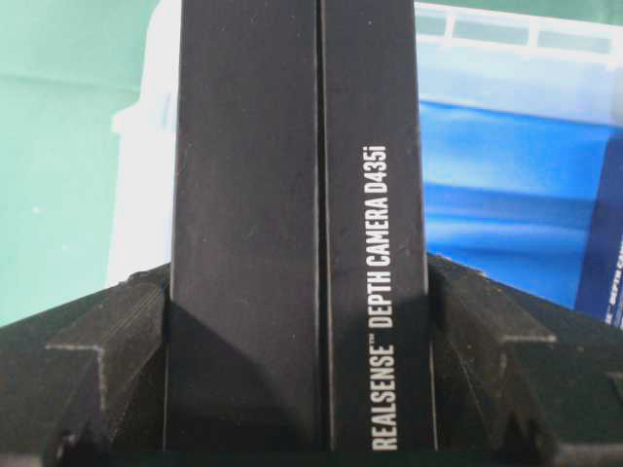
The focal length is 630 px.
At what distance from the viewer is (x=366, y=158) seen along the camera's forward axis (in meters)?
0.130

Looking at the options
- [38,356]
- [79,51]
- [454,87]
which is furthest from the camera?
[79,51]

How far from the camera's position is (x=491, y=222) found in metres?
0.368

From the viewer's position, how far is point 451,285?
0.121 m

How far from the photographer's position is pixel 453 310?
4.64 inches

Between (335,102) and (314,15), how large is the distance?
20 millimetres

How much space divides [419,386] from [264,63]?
0.240 feet

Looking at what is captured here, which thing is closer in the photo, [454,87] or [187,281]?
[187,281]

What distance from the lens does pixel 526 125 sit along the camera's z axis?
0.359 m

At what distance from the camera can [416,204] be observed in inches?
5.07

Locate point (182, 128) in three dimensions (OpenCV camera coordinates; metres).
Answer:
(-0.026, -0.023, 0.130)

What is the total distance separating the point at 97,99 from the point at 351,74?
0.327 meters

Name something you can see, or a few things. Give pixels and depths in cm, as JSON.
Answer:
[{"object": "box", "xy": [292, 224], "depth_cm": 12.6}]

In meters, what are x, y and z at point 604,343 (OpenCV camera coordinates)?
(0.043, 0.015, 0.091)

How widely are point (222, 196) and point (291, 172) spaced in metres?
0.015

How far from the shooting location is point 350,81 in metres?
0.134

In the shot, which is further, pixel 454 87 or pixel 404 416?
pixel 454 87

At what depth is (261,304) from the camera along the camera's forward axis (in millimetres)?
123
